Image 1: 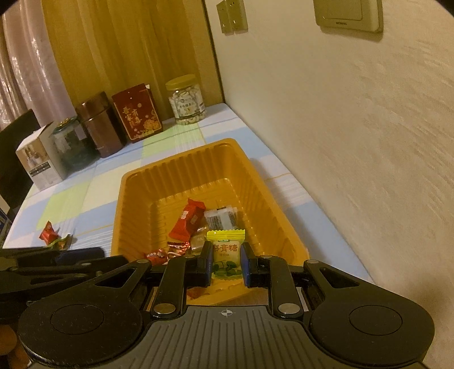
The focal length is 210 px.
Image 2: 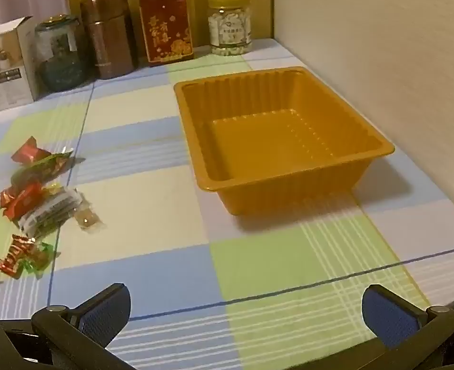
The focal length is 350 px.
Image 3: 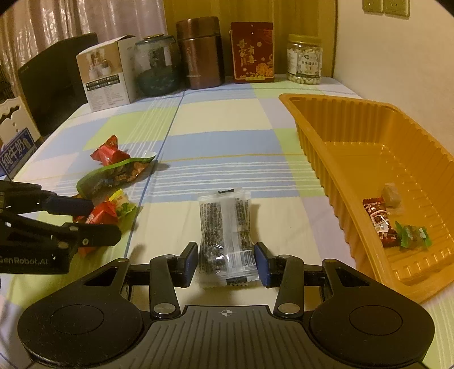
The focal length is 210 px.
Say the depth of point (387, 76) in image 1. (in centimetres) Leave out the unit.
11.1
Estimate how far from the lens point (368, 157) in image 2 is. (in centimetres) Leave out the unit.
34.4
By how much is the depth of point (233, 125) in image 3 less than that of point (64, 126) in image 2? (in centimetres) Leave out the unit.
27.3
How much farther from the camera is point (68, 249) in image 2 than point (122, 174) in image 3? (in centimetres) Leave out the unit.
12.7
